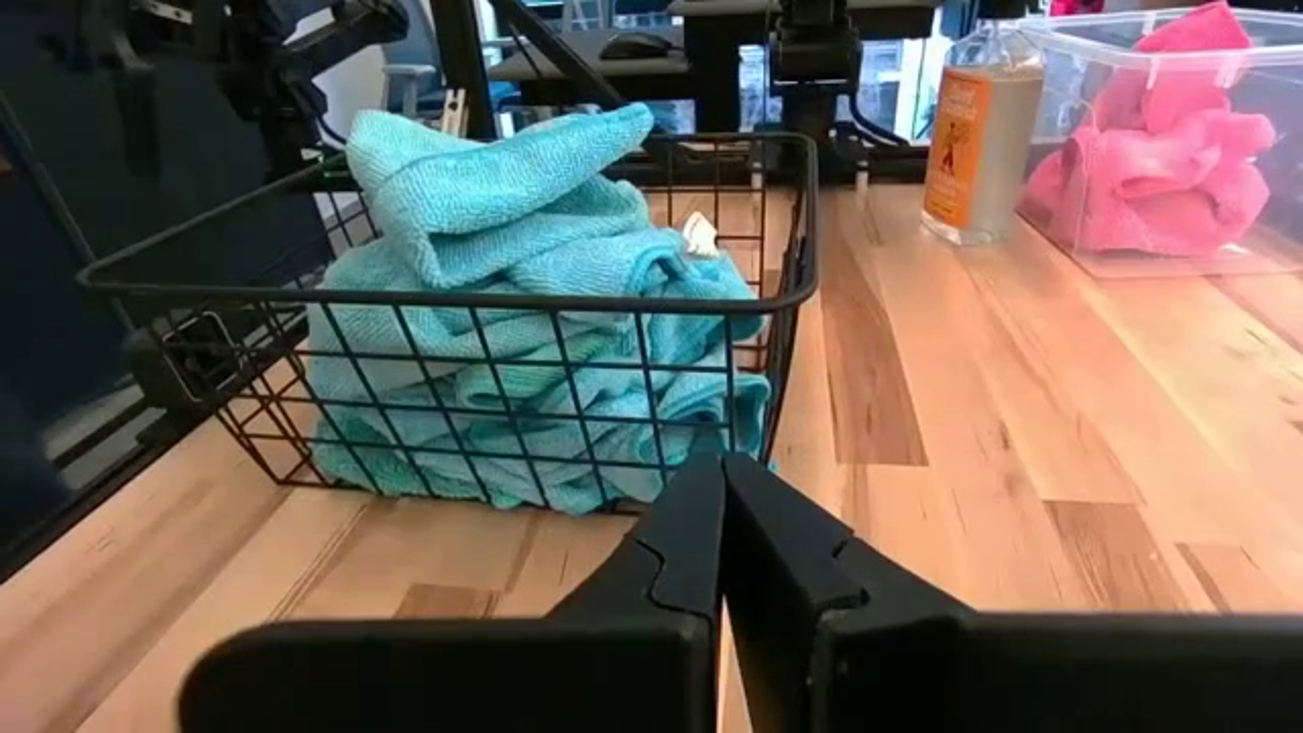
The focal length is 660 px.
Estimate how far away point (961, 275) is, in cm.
49.4
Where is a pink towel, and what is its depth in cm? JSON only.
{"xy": [1151, 186], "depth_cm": 45.3}
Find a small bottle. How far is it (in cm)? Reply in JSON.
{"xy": [992, 78], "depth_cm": 47.5}
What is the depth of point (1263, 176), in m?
0.43
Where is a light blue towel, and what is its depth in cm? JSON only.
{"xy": [503, 216], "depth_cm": 24.0}
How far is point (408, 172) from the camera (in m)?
0.23
